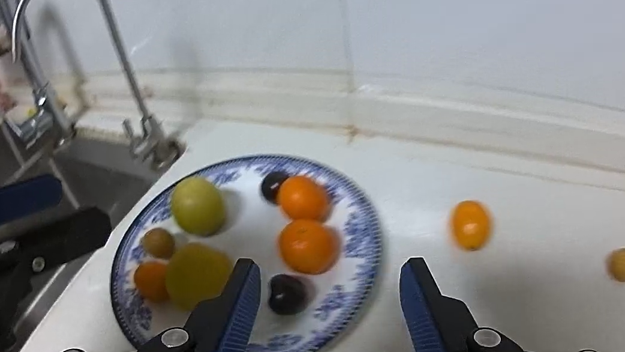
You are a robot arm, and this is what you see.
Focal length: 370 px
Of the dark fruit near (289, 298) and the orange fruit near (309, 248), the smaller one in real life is the dark fruit.
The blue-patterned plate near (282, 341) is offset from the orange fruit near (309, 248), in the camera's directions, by 1.6 cm left, 5.3 cm down and 3.4 cm back.
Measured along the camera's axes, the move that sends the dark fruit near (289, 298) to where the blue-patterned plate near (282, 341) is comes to 0.3 cm left, 2.4 cm down and 1.6 cm back.
